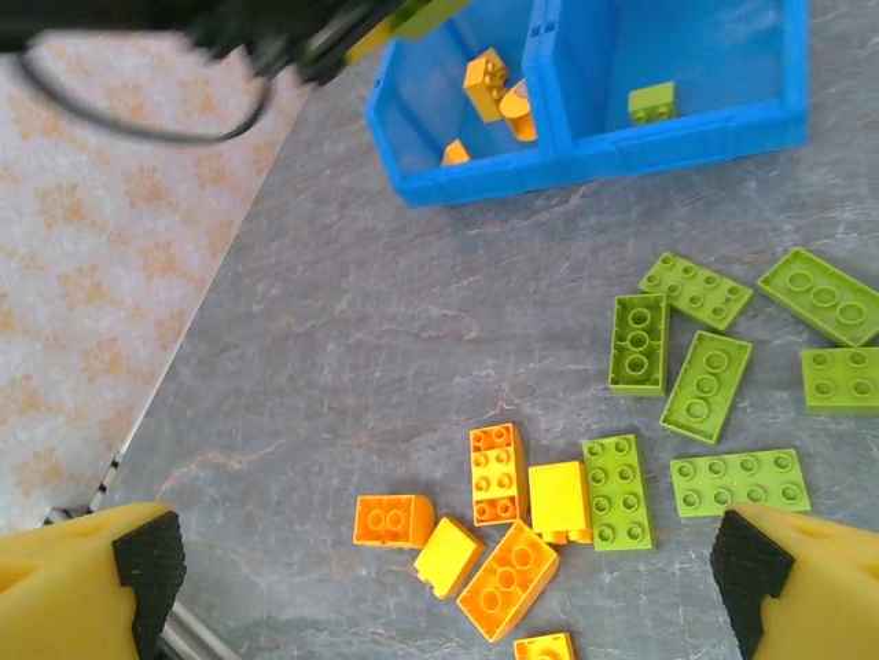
From the camera's view, if a tape measure were pulled out from the gripper to reach the green brick at [831, 301], which way would it extend, left or right? right
Suppose the green lego at [614, 488] is moved to where the green brick at [831, 301] now sits. Which way does it go in the image, left or right? right
Is the green lego at [614, 488] lost if only the left half of the frame is kept? yes
